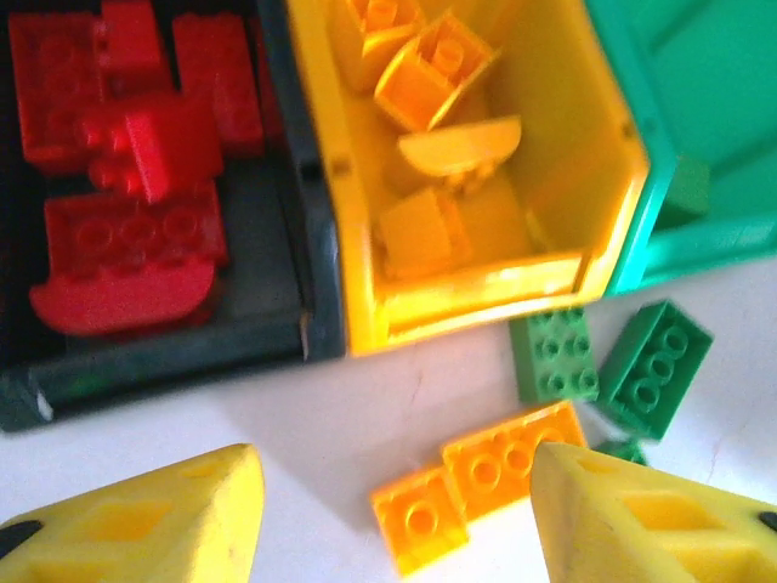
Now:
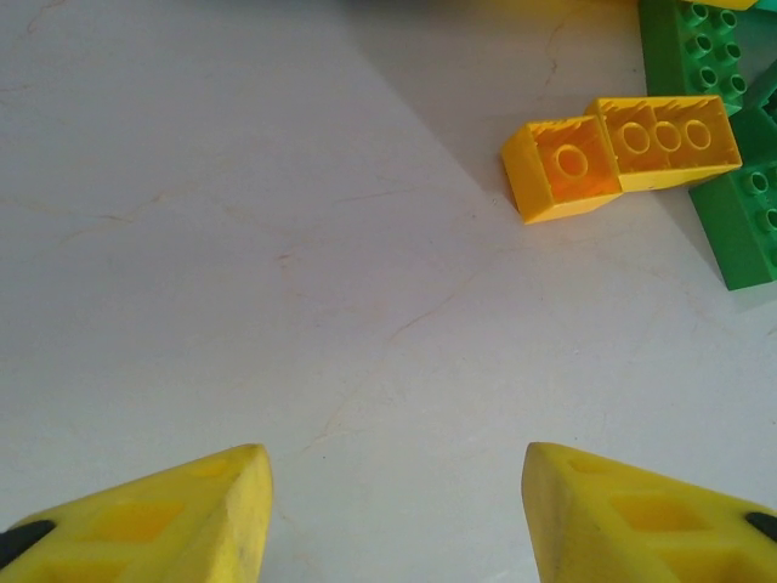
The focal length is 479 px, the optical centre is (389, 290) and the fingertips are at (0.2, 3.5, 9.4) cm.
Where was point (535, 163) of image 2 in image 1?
[386, 535]
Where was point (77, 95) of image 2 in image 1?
out of view
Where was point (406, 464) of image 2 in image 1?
out of view
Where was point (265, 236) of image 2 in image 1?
out of view
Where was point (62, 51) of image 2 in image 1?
out of view
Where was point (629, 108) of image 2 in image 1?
[479, 443]
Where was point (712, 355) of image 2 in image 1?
out of view
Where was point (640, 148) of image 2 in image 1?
[491, 481]
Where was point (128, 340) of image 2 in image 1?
out of view
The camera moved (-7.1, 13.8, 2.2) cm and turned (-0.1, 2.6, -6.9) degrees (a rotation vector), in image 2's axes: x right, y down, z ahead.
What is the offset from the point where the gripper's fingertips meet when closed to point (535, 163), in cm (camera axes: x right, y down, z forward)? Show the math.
In image 1: (386, 535)
Lens distortion: small
Corrected for the turn = (386, 535) rotated by (0.1, -2.6, 6.9) degrees = (335, 531)
Parallax in y = 531 - 163 = 368 px
Pixels from centre = 531 - 290 = 241 px
Depth = (focal length * move down - pixels from centre * move ahead) / parallax = (479 * 13.8 - 241 * 2.2) / 368 = (6610.2 - 530.2) / 368 = 6080 / 368 = 16.5 cm
Right of the camera = (x - centre x) * depth / focal length = (535 - 389) * 16.5 / 479 = 5.0 cm
Down from the camera = (y - centre y) * depth / focal length = (163 - 290) * 16.5 / 479 = -4.4 cm
Offset = (right, down, depth) - fingertips = (5.0, -4.4, 16.5) - (0.2, 3.5, 9.4) = (4.8, -7.9, 7.1) cm
If I closed now, would that point be between the fingertips? no
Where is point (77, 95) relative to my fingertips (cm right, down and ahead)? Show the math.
In image 1: out of view, so can't triangulate
Depth ~ 14.7 cm
Right of the camera ~ -9.7 cm
Down from the camera ~ -6.1 cm
Offset = (right, down, depth) - fingertips = (-9.7, -6.1, 14.7) - (0.2, 3.5, 9.4) = (-9.9, -9.6, 5.3) cm
If I closed now, would that point be between the fingertips? no
